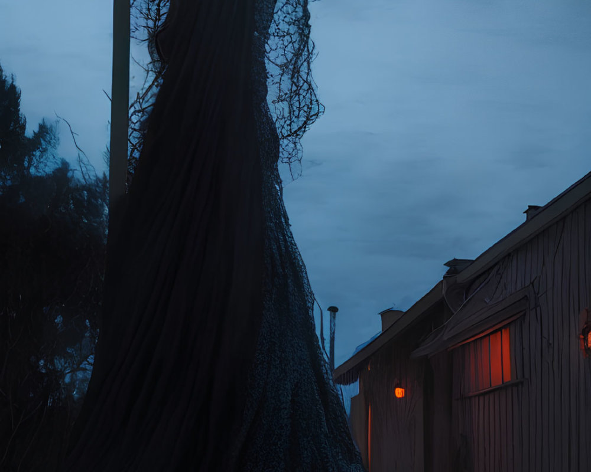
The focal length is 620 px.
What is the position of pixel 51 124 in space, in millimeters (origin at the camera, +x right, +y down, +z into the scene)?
(-1406, -643, 3578)

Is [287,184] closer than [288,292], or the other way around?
[288,292]

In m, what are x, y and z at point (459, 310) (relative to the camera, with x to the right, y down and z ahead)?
(1.79, 0.81, 6.78)

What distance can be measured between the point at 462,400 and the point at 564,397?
9.12 feet

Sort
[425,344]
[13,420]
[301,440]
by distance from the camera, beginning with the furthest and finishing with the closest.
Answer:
[425,344] > [13,420] > [301,440]

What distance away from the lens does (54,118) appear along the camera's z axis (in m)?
2.82

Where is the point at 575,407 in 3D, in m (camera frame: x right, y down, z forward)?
(2.12, 1.30, 4.70)

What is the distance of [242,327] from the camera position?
1315 mm

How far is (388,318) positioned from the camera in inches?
515

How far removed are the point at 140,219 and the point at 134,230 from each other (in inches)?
1.2

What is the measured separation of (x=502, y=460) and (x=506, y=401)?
0.58 m

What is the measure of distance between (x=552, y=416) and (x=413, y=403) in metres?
3.80

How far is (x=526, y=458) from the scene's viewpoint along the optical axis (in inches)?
217

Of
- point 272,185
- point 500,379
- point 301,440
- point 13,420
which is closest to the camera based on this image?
point 301,440

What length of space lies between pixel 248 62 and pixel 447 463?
24.4ft

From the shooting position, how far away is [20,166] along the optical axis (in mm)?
3074

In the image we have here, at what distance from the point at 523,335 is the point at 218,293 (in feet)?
16.5

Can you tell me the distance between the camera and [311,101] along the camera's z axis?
184 cm

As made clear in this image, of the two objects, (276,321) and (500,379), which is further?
(500,379)

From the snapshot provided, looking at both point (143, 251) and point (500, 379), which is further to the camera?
point (500, 379)

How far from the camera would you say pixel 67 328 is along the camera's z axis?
2117mm

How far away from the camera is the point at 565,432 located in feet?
15.8

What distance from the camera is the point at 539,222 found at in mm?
5441
